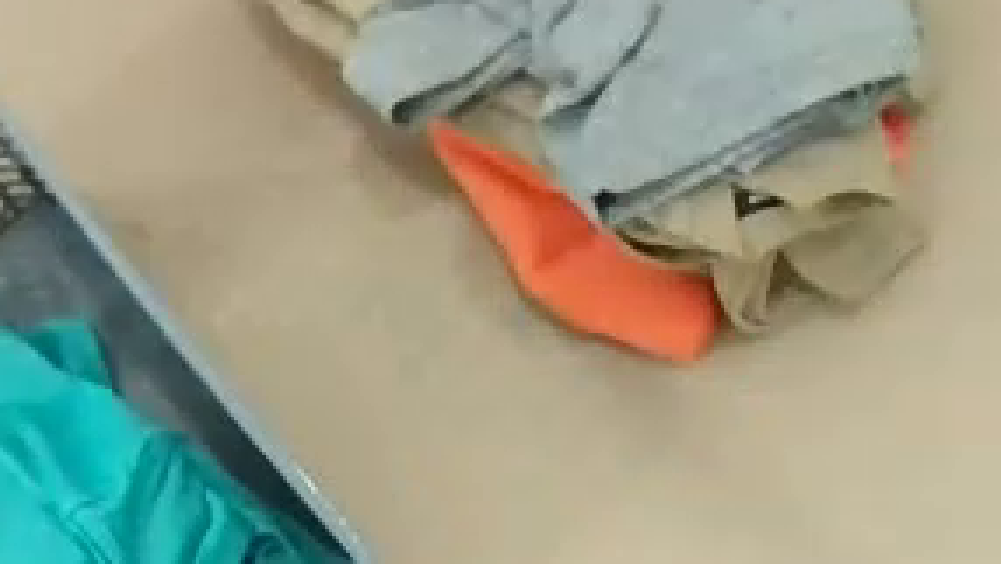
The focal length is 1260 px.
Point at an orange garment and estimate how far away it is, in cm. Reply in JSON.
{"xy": [579, 271], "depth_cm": 51.5}
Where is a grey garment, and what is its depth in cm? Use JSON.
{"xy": [694, 33], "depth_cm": 45.5}
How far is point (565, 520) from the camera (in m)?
0.512
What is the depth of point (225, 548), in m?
0.455
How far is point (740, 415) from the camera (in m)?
0.518
